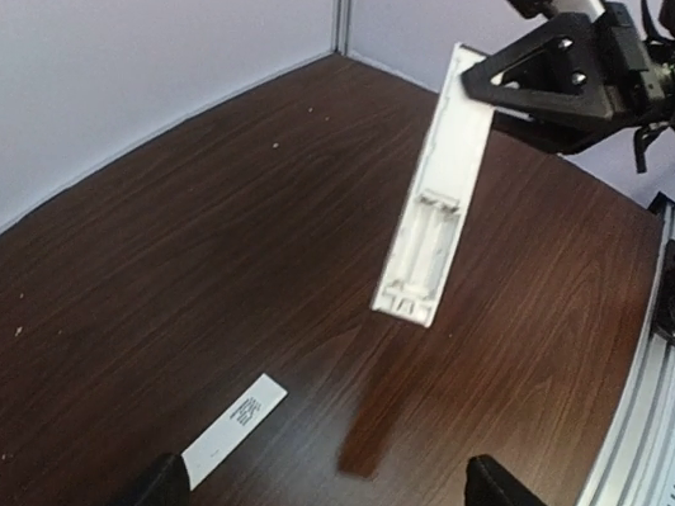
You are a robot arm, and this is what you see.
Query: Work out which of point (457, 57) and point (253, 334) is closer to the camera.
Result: point (457, 57)
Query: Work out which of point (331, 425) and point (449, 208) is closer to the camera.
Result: point (449, 208)
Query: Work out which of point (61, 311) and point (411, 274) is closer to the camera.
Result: point (411, 274)
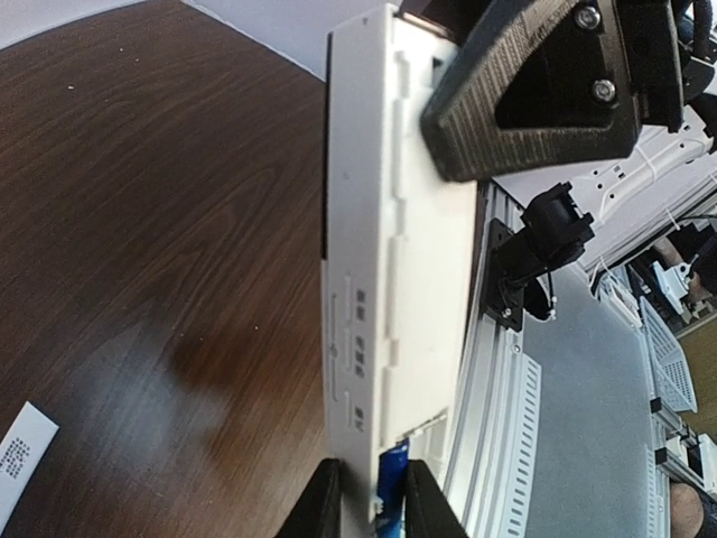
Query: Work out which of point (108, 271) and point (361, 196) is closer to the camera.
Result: point (361, 196)
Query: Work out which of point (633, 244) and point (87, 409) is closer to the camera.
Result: point (87, 409)
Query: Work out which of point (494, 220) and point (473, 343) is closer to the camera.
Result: point (473, 343)
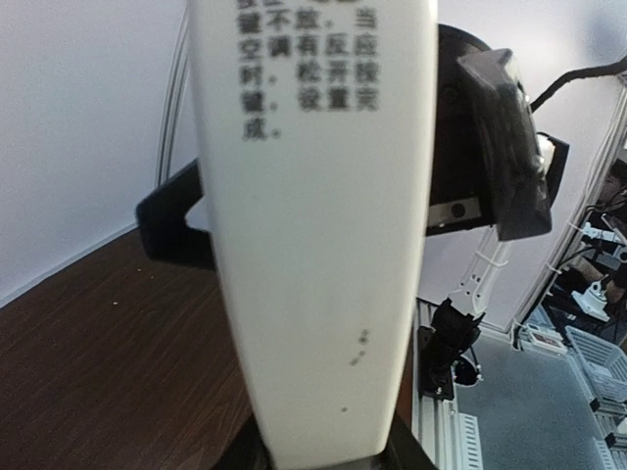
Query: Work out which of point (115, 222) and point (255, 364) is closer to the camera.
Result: point (255, 364)
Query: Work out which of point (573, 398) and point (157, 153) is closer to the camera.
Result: point (573, 398)
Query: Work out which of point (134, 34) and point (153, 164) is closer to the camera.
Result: point (134, 34)
